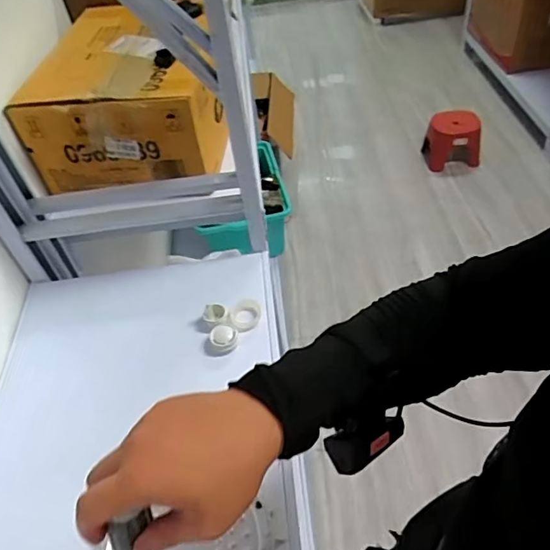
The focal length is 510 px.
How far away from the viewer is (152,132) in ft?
2.868

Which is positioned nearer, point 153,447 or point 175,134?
point 153,447

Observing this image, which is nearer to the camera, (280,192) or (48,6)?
(48,6)

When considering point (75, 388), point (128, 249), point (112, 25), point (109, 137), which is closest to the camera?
point (75, 388)

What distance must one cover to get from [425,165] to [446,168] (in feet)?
0.810

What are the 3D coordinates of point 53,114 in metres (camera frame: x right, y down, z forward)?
(-0.384, -0.278, 0.874)

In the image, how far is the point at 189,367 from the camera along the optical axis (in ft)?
2.806

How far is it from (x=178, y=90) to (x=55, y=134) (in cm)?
23.8

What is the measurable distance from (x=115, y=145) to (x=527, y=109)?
2.145 m

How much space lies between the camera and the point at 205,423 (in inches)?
13.40

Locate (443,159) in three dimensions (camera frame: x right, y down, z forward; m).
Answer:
(0.818, -0.563, 2.441)

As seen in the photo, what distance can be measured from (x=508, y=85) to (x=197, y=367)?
2233 mm

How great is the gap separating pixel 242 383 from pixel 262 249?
19.93 inches

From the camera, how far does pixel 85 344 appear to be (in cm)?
83.7

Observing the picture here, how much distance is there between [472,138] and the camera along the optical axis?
234.2 cm

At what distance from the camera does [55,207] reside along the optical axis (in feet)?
2.856

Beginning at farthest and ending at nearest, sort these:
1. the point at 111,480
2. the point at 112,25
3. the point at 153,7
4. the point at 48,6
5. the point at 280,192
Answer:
the point at 280,192, the point at 48,6, the point at 112,25, the point at 153,7, the point at 111,480

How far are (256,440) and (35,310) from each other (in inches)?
24.98

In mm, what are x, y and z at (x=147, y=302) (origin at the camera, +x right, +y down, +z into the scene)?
(-221, 48, 885)

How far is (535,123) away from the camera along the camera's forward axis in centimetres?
236.0

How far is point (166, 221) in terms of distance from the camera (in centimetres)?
83.1

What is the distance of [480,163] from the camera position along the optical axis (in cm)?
238.1
